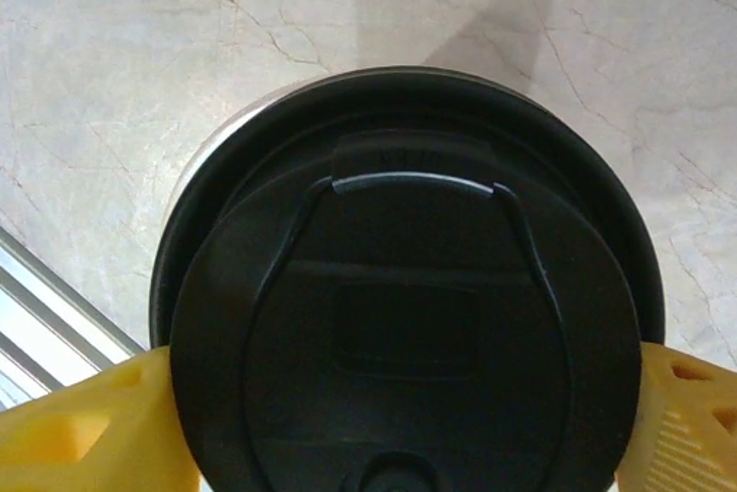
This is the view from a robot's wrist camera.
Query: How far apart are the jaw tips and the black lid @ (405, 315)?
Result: 19 millimetres.
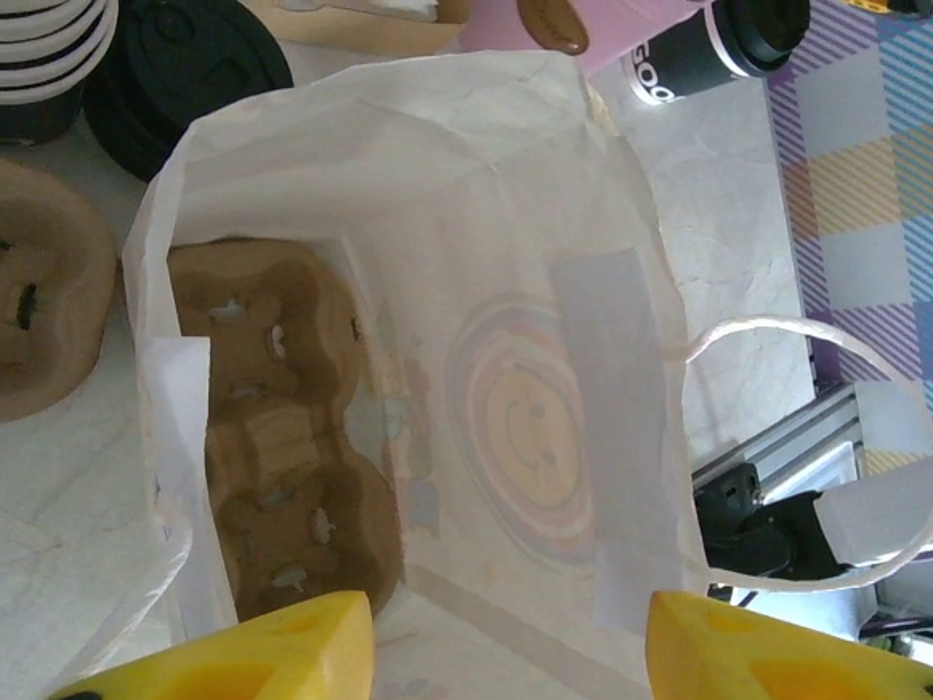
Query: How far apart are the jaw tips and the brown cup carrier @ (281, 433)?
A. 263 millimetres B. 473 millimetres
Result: A
